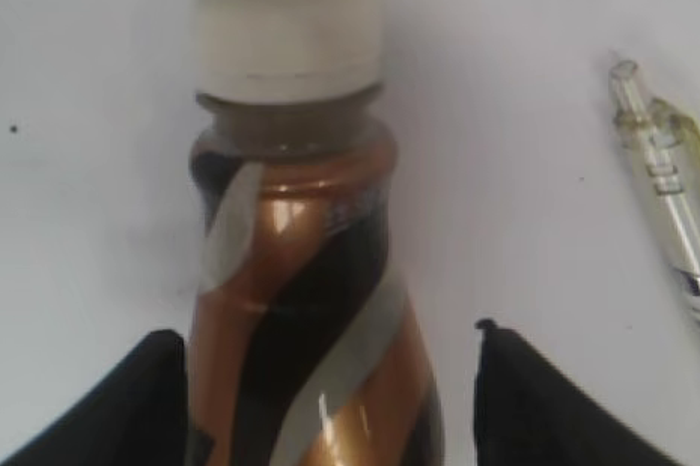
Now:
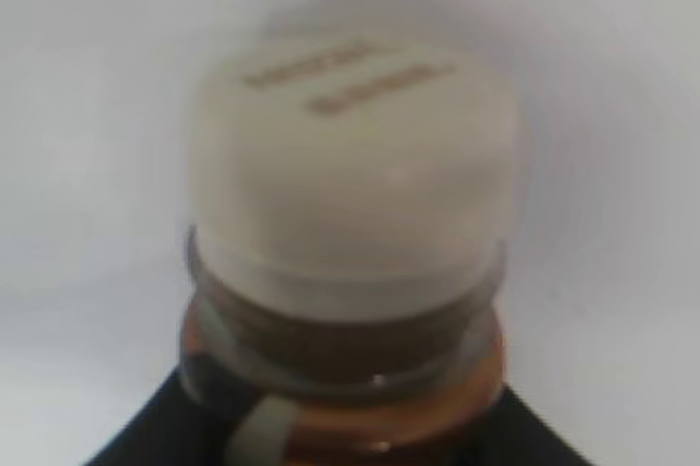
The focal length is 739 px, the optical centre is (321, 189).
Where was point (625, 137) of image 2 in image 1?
[470, 101]
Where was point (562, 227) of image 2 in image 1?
[436, 165]
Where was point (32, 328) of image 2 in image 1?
[71, 239]
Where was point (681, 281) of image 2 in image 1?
[518, 207]
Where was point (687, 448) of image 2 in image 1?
[540, 347]
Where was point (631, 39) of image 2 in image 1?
[467, 36]
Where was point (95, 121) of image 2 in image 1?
[130, 82]
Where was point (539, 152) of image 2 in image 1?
[417, 110]
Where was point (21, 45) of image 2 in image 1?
[88, 30]
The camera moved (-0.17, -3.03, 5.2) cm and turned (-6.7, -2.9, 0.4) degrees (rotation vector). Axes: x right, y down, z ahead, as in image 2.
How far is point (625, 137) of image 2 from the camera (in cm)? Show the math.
Match in image 1: (470, 101)
Lens distortion: small
With the camera's turn undone = (470, 101) rotated by (6.7, 2.9, -0.4) degrees = (512, 9)
Parallax in y = 9 - 137 = -128 px
Pixels from centre = 9 - 189 = -180 px
Depth = (focal length × move down - pixels from centre × move ahead) / parallax = (739 × (-3.03) - (-180) × 5.2) / (-128) = (-2239.17 - (-936)) / (-128) = -1303.17 / (-128) = 10.2 cm
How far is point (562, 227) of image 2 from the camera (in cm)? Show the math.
Match in image 1: (436, 165)
Lens distortion: small
With the camera's turn undone = (436, 165) rotated by (6.7, 2.9, -0.4) degrees = (476, 76)
Parallax in y = 76 - 227 = -151 px
Pixels from centre = 76 - 189 = -113 px
Depth = (focal length × move down - pixels from centre × move ahead) / parallax = (739 × (-3.03) - (-113) × 5.2) / (-151) = (-2239.17 - (-587.6)) / (-151) = -1651.57 / (-151) = 10.9 cm
